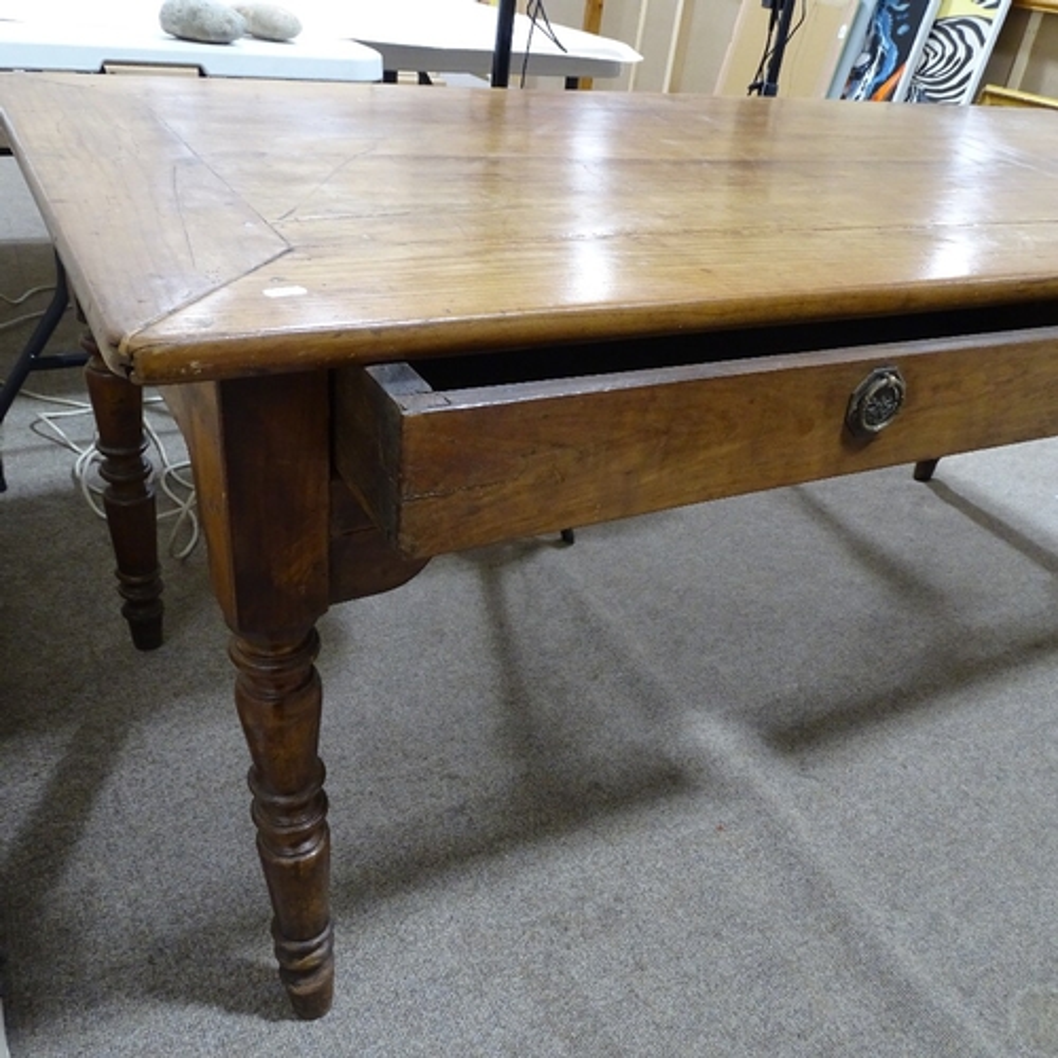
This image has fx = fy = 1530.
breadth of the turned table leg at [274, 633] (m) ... 0.08
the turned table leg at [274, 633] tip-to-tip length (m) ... 0.60
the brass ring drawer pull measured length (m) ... 0.08
